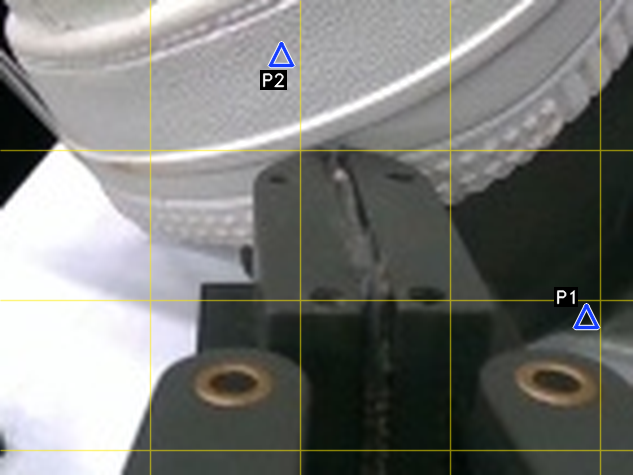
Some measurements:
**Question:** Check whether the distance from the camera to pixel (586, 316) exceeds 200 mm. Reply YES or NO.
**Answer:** YES.

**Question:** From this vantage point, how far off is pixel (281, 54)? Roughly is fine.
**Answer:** 116 mm.

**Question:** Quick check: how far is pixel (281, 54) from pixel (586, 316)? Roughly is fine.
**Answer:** 242 mm or so.

